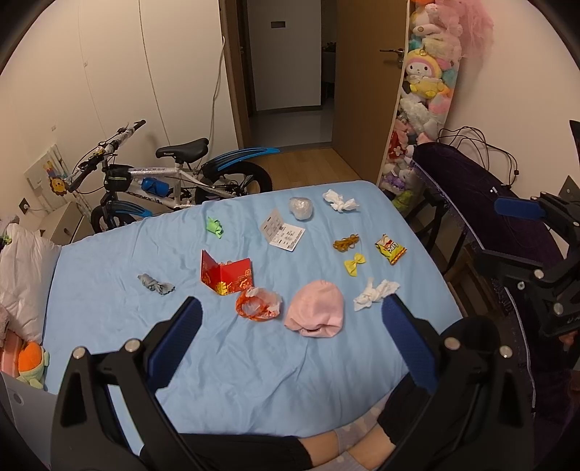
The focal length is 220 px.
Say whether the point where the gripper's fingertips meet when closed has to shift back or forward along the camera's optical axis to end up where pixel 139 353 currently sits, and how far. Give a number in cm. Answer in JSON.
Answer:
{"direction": "back", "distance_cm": 6.7}

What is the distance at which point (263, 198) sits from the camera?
2.387ft

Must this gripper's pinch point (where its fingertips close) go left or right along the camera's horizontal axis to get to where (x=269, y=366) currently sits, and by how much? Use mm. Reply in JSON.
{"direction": "left", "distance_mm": 45}

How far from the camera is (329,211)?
67.6cm

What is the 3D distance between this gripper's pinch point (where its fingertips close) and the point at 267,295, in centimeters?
33.9

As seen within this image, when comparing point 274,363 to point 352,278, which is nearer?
point 274,363

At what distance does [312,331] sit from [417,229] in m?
1.124

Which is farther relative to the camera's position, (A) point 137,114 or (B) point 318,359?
(A) point 137,114

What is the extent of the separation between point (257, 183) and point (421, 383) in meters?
1.248

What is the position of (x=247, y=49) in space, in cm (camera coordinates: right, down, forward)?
(-52.6, -220.6, 189.3)

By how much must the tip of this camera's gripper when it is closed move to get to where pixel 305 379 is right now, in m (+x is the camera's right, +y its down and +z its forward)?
(0.028, 0.251, 0.248)

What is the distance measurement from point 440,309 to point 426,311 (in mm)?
47

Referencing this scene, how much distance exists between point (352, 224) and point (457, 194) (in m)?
0.404

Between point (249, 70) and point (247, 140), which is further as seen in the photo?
point (249, 70)

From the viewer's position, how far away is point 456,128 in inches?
28.55

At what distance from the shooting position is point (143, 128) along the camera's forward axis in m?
0.929

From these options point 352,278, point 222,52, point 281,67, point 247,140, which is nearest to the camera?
point 352,278

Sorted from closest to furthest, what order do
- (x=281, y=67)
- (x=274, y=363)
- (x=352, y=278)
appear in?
(x=274, y=363) < (x=352, y=278) < (x=281, y=67)

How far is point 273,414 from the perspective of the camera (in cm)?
33.0

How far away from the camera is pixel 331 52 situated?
2.161 m

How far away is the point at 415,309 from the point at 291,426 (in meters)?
0.383

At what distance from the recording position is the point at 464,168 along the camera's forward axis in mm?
634

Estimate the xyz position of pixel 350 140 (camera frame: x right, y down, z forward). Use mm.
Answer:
(462, -756, 1601)

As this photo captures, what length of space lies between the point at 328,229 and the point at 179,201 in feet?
2.763

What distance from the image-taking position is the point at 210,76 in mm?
849

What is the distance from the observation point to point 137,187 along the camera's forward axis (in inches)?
34.73

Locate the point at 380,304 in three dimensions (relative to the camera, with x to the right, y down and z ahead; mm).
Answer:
(207, 158, 474)
